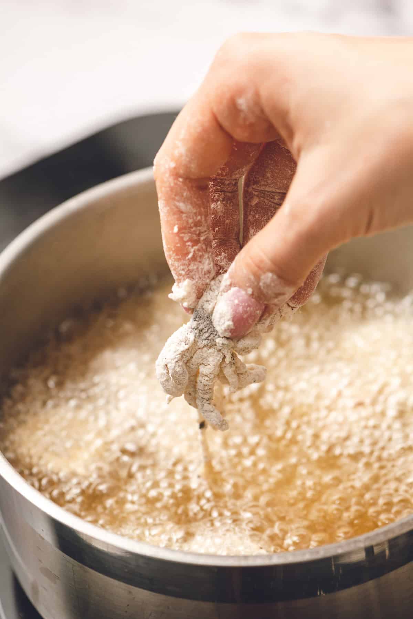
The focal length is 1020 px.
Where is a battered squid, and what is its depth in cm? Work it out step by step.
Position in the image: (207, 361)
Edges: (200, 425), (218, 276)
Size in pixels = √((218 - 200)² + (425 - 276)²) = 150 px
Actual size ≈ 5.3 cm
Distance from the camera = focal length · actual size / size in pixels = 1020 · 5.3 / 150 = 36.0 cm
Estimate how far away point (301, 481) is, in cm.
44.6
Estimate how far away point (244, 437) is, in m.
0.468
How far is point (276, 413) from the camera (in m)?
0.482
